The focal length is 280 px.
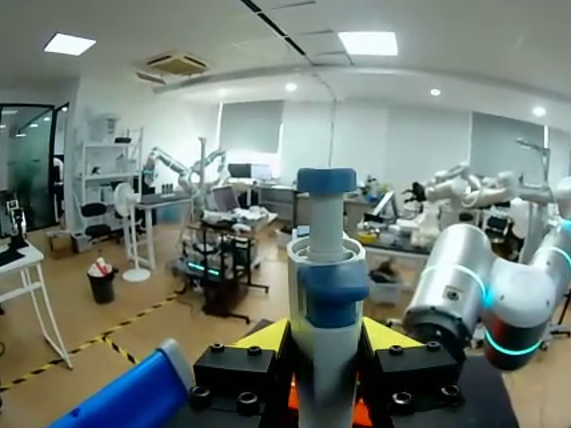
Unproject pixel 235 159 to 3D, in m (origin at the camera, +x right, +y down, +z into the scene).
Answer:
(-1.133, -1.213, 6.202)

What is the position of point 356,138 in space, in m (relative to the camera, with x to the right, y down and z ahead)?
(1.328, -1.447, 5.106)

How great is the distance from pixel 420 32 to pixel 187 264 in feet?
10.887

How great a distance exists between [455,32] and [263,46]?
7.114 ft

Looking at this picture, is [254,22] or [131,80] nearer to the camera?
[254,22]

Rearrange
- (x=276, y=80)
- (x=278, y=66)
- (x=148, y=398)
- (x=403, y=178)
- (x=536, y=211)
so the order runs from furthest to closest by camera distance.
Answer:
(x=403, y=178), (x=276, y=80), (x=278, y=66), (x=536, y=211), (x=148, y=398)

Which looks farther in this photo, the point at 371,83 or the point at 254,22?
the point at 371,83

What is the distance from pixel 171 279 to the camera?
2759mm

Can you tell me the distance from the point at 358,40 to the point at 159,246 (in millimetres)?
3621

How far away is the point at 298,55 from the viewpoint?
3.264 metres

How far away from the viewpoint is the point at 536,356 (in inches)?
50.56

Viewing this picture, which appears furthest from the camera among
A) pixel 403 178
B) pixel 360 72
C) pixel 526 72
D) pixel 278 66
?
pixel 403 178

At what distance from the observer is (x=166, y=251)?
3.555 metres

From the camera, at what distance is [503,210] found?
363.8cm

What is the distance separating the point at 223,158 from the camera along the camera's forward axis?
3573 millimetres

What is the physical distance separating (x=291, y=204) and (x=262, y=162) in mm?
1183

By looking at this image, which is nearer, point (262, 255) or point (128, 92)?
point (262, 255)

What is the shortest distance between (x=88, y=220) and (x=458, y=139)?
6.234 metres

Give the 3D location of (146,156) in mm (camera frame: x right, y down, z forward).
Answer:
(-2670, -1067, 4841)

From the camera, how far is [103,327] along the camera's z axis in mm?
1727

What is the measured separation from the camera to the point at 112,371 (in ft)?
4.295

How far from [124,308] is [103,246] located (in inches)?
75.75

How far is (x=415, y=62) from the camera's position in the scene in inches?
113.88
